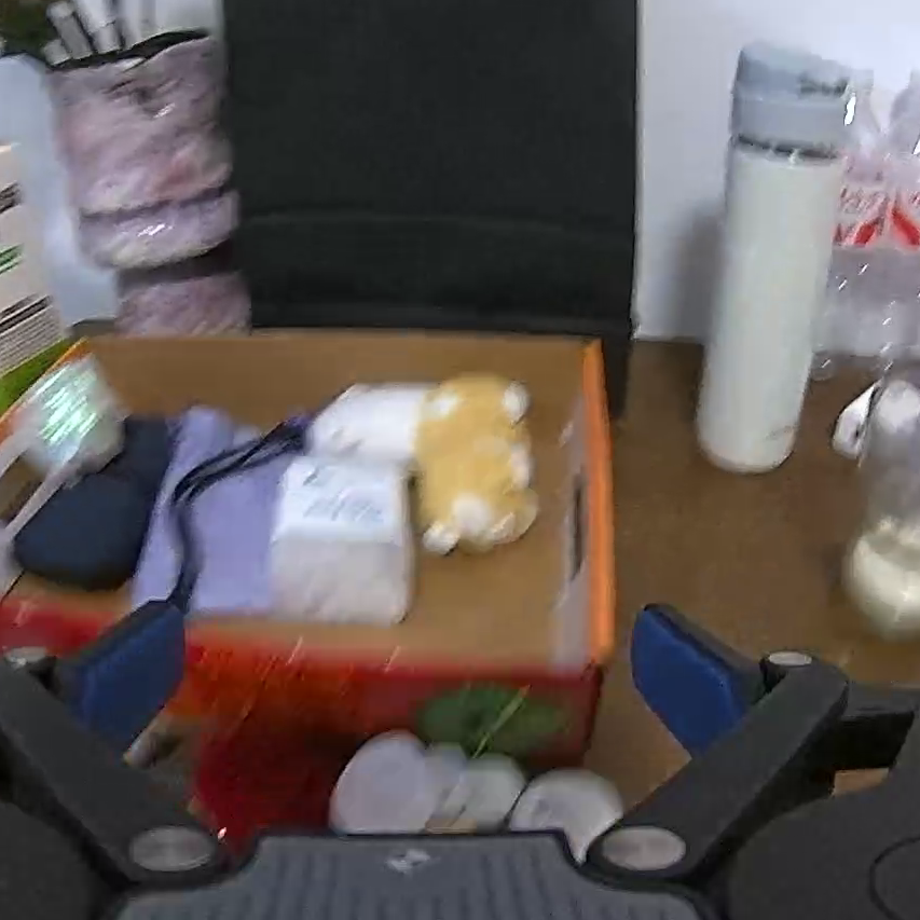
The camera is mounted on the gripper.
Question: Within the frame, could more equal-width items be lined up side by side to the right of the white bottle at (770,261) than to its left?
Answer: no

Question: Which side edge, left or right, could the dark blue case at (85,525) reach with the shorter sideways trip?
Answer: left

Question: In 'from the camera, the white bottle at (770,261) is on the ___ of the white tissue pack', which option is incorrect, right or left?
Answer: left

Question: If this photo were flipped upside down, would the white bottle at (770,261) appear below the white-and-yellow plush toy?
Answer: yes

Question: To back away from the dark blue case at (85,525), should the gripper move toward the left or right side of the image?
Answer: right

